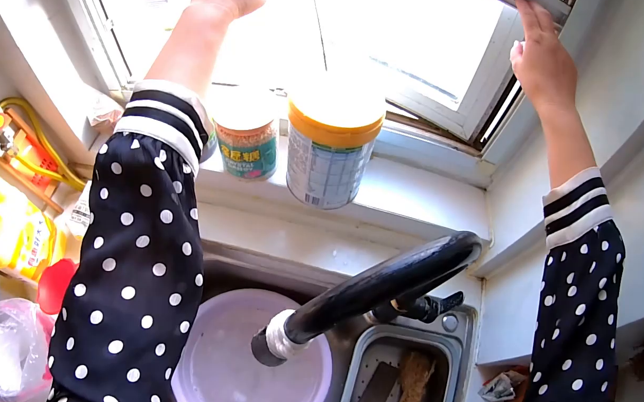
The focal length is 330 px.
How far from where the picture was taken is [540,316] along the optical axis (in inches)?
8.75

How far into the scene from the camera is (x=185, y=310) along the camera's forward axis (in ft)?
0.63

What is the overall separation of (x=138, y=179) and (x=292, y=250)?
1.412ft

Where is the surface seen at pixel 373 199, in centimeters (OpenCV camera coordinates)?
(9.2, -0.5, 57.5)

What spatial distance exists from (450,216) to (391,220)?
117mm

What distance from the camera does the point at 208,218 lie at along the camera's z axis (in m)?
0.59

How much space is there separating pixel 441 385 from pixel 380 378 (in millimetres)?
135

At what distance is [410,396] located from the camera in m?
0.55

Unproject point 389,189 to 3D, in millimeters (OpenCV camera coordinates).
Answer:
(126, -23, 598)

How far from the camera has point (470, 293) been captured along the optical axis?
0.60 meters

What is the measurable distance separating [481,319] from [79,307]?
655 millimetres

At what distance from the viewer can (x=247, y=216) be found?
0.59 meters

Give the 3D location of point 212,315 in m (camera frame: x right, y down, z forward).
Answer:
(-0.237, 0.251, 0.650)

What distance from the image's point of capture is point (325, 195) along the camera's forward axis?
0.50m

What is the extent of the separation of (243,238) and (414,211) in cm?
31.9

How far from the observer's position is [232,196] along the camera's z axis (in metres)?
0.58

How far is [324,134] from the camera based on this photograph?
38.8cm

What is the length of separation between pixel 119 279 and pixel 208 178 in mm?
425
